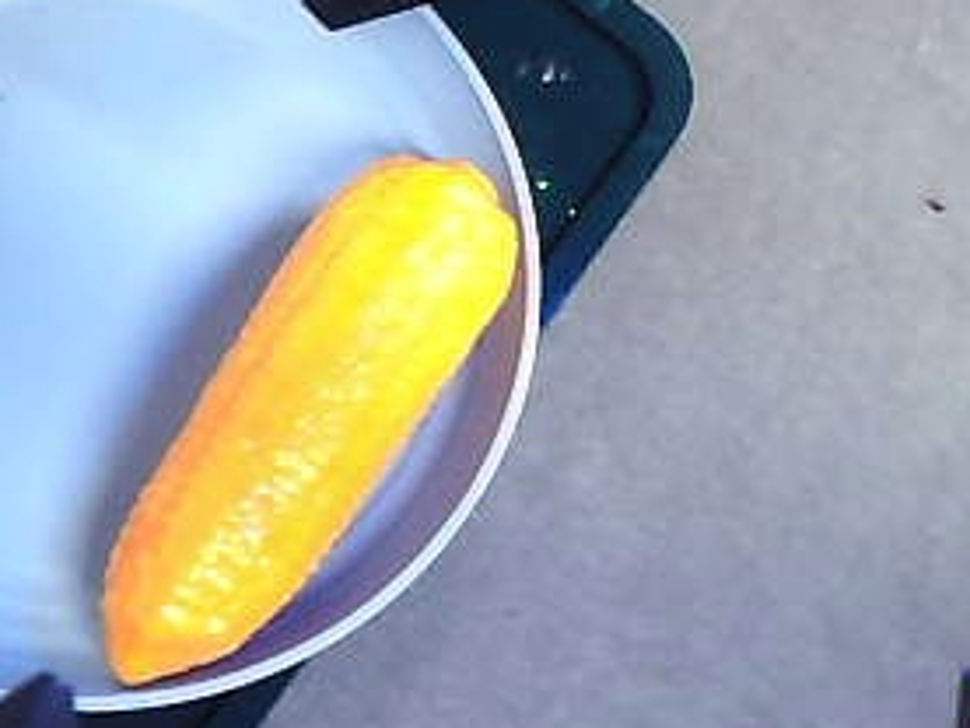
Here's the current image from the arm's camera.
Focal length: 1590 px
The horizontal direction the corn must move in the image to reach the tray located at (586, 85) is right.
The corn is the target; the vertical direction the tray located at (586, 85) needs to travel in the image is down.
